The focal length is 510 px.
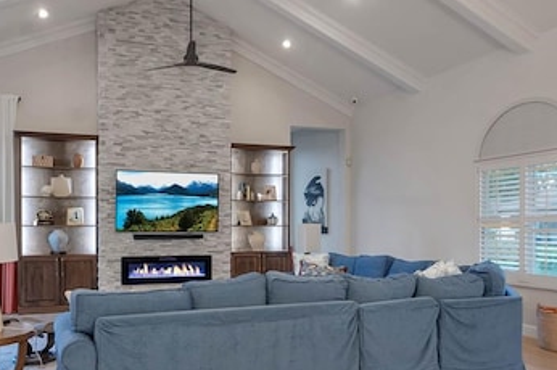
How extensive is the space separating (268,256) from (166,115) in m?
2.84

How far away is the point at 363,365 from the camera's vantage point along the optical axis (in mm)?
3506

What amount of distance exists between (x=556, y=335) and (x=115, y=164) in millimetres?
5951

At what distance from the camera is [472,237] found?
23.5 ft

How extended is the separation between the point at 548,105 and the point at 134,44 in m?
5.53

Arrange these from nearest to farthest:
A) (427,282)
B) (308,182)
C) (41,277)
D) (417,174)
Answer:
1. (427,282)
2. (41,277)
3. (417,174)
4. (308,182)

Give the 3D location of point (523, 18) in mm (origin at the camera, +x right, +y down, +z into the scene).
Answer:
(2661, -1807, 6378)

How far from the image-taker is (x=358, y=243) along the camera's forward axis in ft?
30.4

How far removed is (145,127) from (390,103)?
156 inches

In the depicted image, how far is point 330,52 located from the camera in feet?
27.3

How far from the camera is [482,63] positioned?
7.19m

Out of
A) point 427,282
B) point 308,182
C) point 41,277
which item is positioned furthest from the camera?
point 308,182

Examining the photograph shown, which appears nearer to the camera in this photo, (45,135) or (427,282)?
(427,282)

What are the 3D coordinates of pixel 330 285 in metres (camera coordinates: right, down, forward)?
(0.35, 0.71, 3.58)

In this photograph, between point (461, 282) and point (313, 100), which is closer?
point (461, 282)

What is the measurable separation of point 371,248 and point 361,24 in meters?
3.61

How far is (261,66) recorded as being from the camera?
9057 millimetres

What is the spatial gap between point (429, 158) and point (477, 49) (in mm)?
1601

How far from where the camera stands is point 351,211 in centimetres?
948

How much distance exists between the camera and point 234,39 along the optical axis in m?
8.80

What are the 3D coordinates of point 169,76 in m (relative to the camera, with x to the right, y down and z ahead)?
(-1.72, -1.68, 7.98)

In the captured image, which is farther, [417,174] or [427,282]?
[417,174]

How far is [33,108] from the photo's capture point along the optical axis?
731 centimetres
